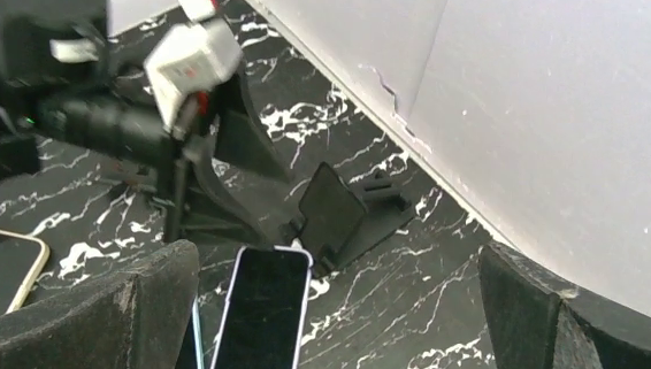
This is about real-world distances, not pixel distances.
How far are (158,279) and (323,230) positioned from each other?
0.36m

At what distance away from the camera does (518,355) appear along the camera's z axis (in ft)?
0.37

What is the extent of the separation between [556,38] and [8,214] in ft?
1.81

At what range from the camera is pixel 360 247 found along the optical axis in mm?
515

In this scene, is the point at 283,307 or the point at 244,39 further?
the point at 244,39

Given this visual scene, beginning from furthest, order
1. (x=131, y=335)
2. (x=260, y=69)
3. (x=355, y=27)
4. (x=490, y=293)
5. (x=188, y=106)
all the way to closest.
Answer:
(x=260, y=69)
(x=355, y=27)
(x=188, y=106)
(x=490, y=293)
(x=131, y=335)

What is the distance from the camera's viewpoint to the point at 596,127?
0.38 m

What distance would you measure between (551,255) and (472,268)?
82 mm

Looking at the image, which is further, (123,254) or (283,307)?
(123,254)

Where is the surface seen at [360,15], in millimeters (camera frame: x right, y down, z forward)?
(40, -187, 554)

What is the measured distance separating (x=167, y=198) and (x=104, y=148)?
0.06 m

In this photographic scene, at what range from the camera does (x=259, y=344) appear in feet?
1.51

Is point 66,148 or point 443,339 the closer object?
point 443,339

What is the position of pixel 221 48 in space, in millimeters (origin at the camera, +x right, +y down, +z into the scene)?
(-67, -89, 334)

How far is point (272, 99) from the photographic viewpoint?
2.037 ft

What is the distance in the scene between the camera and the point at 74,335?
0.09 m

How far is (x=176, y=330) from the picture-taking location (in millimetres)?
135

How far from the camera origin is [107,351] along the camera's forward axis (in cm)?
9.7

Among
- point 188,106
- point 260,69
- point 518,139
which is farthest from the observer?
point 260,69

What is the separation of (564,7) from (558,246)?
240mm

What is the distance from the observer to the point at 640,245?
1.316 ft

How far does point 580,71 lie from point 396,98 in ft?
0.80

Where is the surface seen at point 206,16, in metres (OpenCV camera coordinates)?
(-0.079, -0.112, 0.341)
